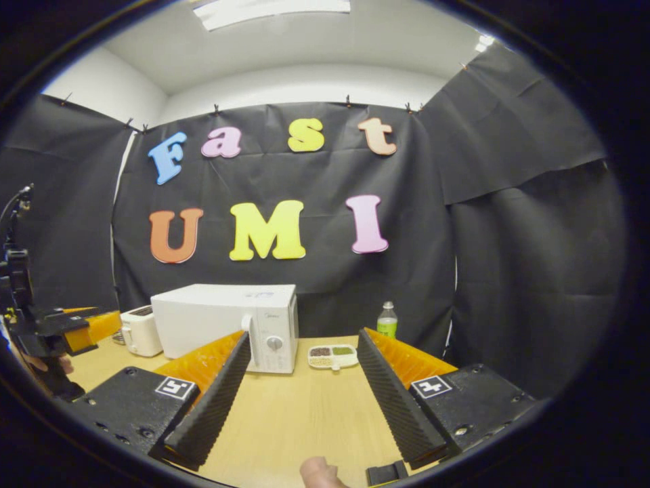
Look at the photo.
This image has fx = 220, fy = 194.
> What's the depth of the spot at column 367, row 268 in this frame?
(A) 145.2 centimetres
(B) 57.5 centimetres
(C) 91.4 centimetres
C
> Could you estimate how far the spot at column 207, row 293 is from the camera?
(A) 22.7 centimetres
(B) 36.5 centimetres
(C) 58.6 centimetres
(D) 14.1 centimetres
C
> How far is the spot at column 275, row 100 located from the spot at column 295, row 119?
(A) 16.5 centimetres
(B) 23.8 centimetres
B
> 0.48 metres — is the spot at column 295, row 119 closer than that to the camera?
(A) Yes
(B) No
B
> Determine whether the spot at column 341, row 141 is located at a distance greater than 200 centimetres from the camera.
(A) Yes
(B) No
B
